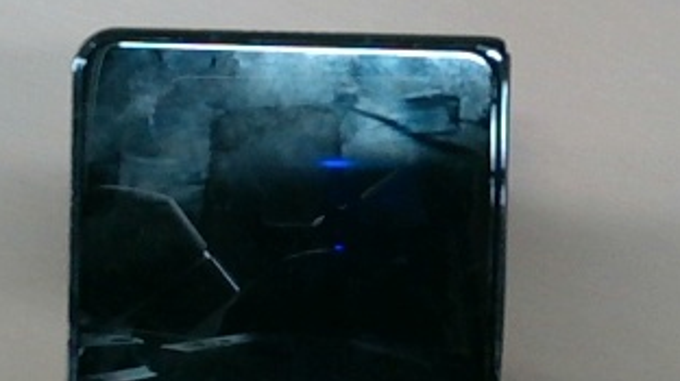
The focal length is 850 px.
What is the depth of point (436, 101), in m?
0.13
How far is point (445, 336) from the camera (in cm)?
12.9
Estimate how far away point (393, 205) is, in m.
0.13
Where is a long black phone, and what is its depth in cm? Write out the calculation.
Position in the image: (290, 197)
Opposite edges: (71, 335), (500, 344)
Size in the image = sqrt((500 - 71)**2 + (344 - 335)**2) = 429 px
True size ~ 6.7 cm
Depth = focal length * true size / size in the image = 850 * 6.7 / 429 = 13.3 cm
